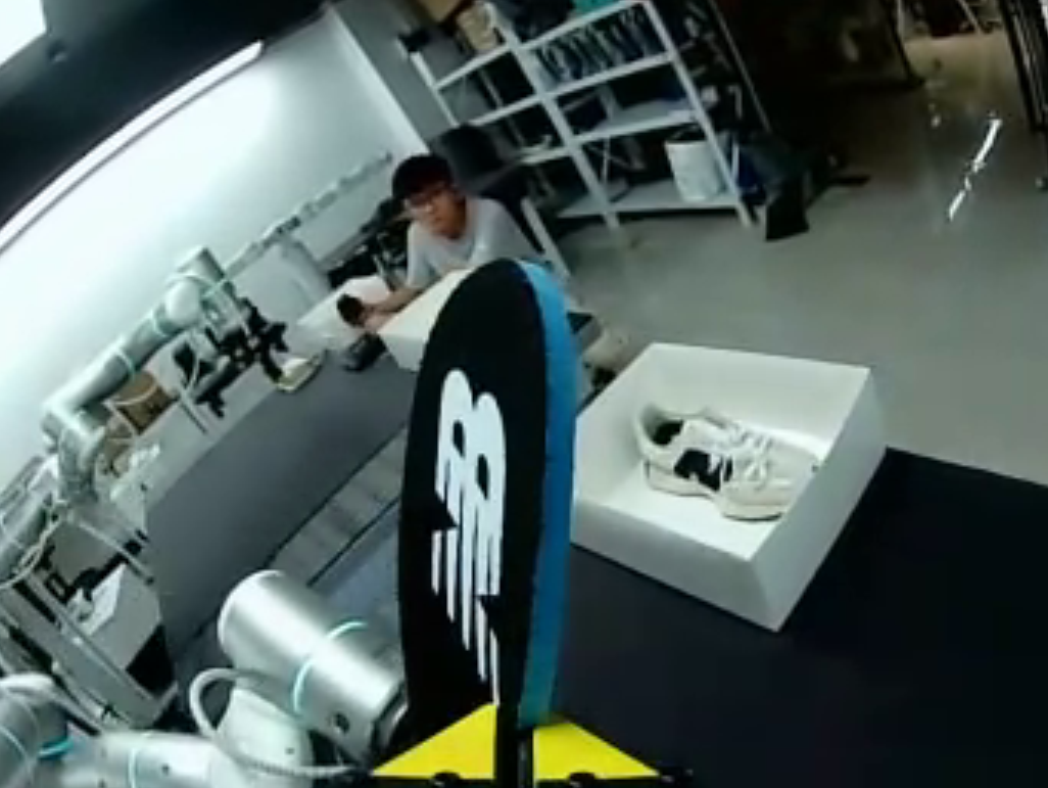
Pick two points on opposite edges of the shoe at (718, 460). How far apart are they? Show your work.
Physical size ≈ 10.7 cm
Edges: (706, 495), (734, 420)
Apparent size = sqrt((734 - 706)^2 + (495 - 420)^2) = 80 px
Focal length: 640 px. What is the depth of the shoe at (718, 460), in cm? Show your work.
Depth = focal length * physical size / apparent size = 640 * 10.7 / 80 = 85.6 cm
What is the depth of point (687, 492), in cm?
88.7
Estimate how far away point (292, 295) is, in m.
4.122
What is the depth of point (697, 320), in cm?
283.5
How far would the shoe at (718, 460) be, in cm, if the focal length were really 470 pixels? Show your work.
Depth = focal length * physical size / apparent size = 470 * 10.7 / 80 = 62.9 cm
